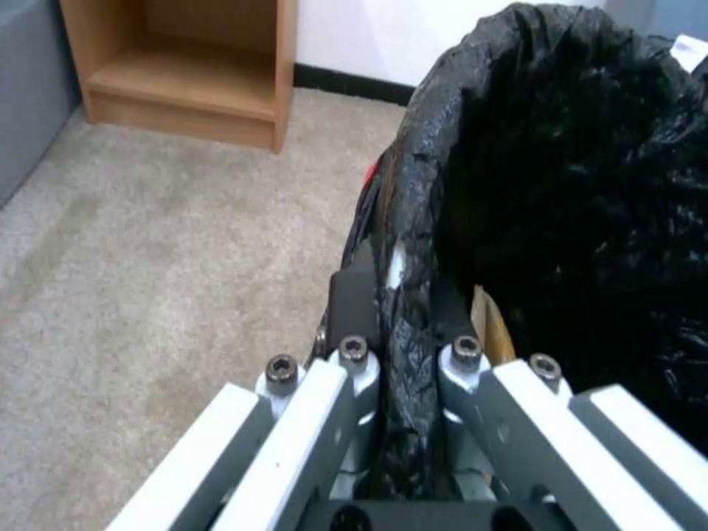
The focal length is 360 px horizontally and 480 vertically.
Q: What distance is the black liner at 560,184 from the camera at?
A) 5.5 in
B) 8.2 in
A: B)
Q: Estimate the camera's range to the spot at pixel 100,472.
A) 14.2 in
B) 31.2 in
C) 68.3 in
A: A)
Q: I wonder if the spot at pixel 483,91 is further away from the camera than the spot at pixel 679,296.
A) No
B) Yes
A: A)
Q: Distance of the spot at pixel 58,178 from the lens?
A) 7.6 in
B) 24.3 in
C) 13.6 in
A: B)
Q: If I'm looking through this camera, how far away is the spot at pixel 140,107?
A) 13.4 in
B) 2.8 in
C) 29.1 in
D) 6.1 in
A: C)
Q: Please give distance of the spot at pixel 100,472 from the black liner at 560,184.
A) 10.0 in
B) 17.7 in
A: B)
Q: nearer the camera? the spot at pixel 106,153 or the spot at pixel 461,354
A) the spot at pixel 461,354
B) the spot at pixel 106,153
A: A)
